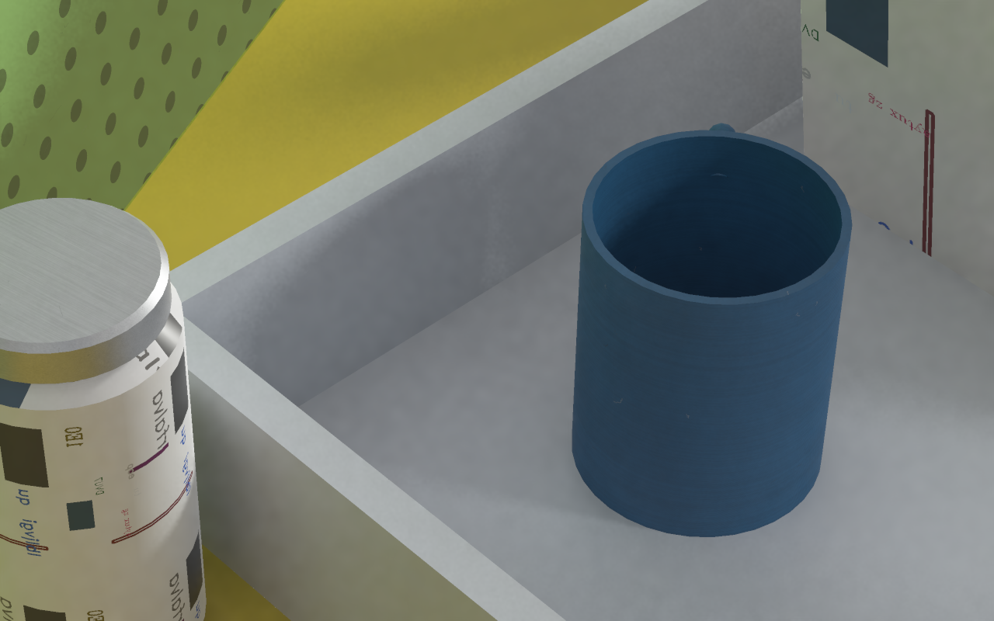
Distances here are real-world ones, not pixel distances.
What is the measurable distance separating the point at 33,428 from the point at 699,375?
0.20m

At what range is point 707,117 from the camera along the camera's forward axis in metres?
1.01

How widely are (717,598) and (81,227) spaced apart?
23.1cm

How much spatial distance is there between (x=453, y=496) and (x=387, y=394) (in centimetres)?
5.1

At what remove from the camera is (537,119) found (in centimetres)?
93.7

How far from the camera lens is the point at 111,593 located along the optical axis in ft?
2.63

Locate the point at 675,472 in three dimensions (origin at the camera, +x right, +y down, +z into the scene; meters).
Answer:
(0.055, 0.050, 0.867)

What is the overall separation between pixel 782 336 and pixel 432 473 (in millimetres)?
133

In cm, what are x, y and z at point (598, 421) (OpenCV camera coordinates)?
(3.1, 3.4, 87.5)

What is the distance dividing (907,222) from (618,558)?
7.23 inches

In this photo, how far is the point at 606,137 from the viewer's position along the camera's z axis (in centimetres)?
97.2

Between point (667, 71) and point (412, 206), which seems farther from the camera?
point (667, 71)

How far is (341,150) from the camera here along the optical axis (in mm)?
1028

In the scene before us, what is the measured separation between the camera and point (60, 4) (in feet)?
3.91

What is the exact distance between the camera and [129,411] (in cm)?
76.2

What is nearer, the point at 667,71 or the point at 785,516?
the point at 785,516

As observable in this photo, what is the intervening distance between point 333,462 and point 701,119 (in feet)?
0.86

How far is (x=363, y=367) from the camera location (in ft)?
3.08

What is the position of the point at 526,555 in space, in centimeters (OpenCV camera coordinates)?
(0.9, 7.6, 87.8)

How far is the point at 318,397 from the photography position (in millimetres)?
928
